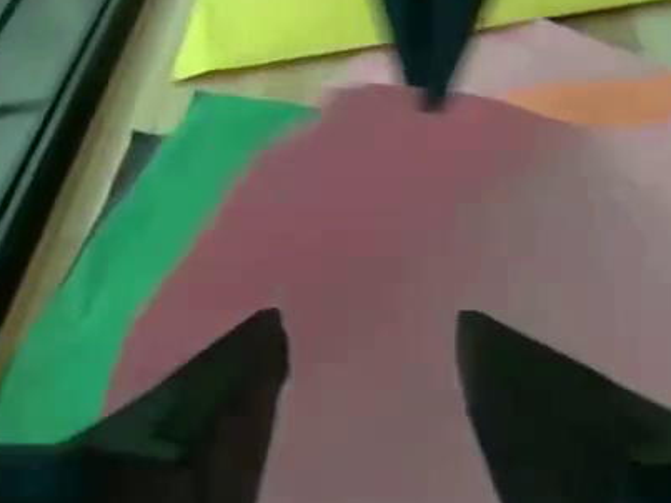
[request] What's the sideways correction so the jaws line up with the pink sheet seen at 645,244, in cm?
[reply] The TCP must translate sideways to align with the pink sheet seen at 645,244, by 11.5 centimetres right.
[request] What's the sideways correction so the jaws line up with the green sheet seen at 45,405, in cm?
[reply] The TCP must translate sideways to align with the green sheet seen at 45,405, by 13.1 centimetres left.
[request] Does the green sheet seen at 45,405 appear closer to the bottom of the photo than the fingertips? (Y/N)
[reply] Y.
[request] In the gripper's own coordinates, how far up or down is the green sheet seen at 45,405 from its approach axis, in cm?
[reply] The gripper's vertical error to the green sheet seen at 45,405, expressed in its own frame, is 9.1 centimetres down.
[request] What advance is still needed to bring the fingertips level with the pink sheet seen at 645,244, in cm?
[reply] To be level with the pink sheet seen at 645,244, the gripper must still advance 10.1 centimetres.
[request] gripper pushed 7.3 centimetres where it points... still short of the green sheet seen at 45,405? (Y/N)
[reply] Y
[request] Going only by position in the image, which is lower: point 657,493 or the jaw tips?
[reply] In the image, point 657,493 appears lower than the jaw tips.
